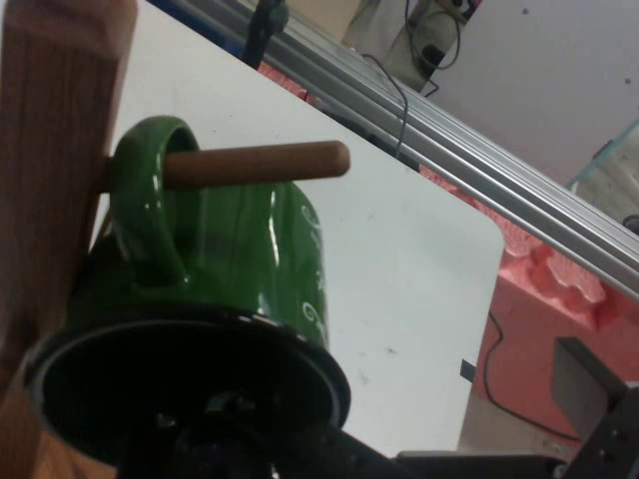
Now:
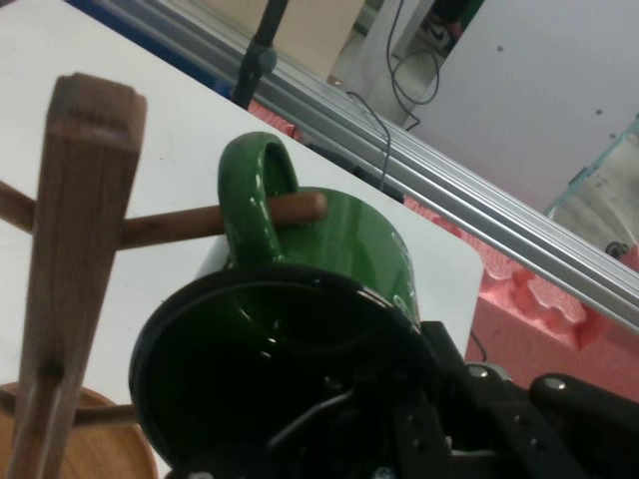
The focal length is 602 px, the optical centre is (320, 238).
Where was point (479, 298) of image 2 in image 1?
[498, 276]
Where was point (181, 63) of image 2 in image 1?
[188, 21]
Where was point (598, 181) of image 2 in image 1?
[622, 155]
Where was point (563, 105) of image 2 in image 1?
[592, 72]
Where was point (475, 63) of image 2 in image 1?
[500, 26]
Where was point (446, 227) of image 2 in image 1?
[465, 199]
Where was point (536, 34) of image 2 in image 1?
out of view
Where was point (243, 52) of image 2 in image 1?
[252, 9]
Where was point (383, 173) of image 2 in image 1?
[399, 141]
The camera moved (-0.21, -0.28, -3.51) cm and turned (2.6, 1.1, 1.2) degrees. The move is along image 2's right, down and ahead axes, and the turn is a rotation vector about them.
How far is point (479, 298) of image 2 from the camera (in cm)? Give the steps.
In image 1: (498, 276)
Lens distortion: small
Corrected for the turn = (498, 276) rotated by (-2.6, -1.1, -1.2) degrees = (487, 300)
Shift in x = 487 - 479 = 8 px, too small to triangulate
Depth by eye ≈ 104.4 cm
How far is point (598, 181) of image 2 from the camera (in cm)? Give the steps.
In image 1: (622, 155)
Lens distortion: small
Corrected for the turn = (622, 155) rotated by (-2.6, -1.1, -1.2) degrees = (605, 177)
Shift in x = 605 - 598 = 7 px, too small to triangulate
Depth by eye ≈ 225.9 cm
